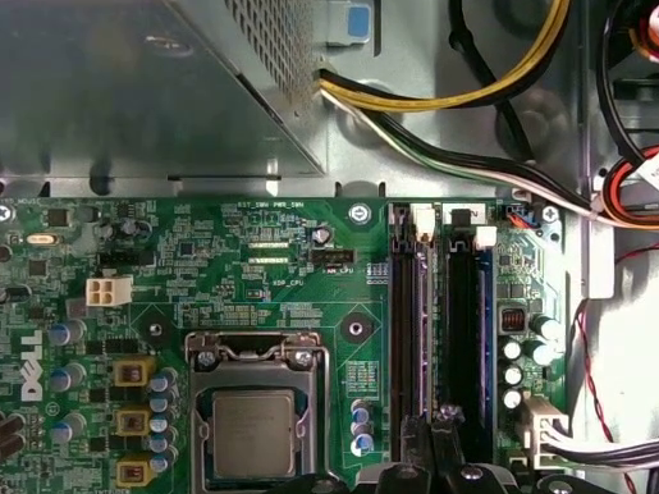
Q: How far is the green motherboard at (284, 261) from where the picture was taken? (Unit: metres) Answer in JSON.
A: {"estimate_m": 0.192}
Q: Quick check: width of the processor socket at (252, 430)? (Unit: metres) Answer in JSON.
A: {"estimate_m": 0.030}
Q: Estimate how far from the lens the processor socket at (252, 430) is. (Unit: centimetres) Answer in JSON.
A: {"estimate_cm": 18.6}
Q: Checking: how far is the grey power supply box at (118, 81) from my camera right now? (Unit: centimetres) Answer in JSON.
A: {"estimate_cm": 7.9}
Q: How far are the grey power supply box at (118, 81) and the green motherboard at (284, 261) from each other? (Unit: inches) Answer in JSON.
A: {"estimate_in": 4.6}
